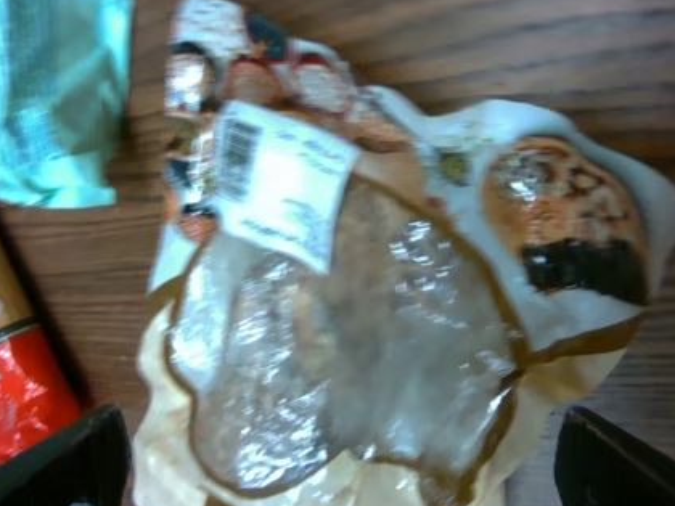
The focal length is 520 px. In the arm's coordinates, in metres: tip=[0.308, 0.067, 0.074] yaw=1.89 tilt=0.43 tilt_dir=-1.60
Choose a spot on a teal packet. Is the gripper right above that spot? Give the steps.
Teal packet: at (42, 7)
Where the gripper would land: (412, 330)
Gap right in the image ≈ -0.134 m
Gap up in the image ≈ 0.088 m
Image right, in the arm's axes = (cos(yaw), sin(yaw)) = (cos(1.89), sin(1.89)) = (-0.314, 0.949)
Image up, in the arm's axes = (-sin(yaw), cos(yaw)) = (-0.949, -0.314)
Move = gap right × image right + gap up × image up = -0.134 × (-0.314, 0.949) + 0.088 × (-0.949, -0.314) = (-0.041, -0.155) m
Goal = tip + move = (0.308, 0.067) + (-0.041, -0.155) = (0.267, -0.088) m
Length of the move = √((-0.041)² + (-0.155)²) = 0.160 m
Lined up (within 0.02 m)? 0.160 ≥ 0.02, so no
